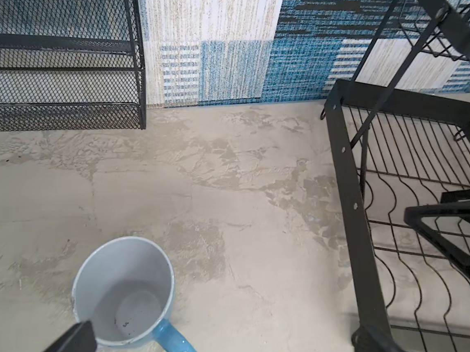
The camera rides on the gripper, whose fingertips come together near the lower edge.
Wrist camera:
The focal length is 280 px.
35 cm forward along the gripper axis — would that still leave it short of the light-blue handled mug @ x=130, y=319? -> no
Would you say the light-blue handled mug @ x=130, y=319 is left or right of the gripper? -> left
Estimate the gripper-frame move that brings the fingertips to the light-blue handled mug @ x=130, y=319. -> 10.5 cm left, 17.6 cm down, 14.5 cm forward
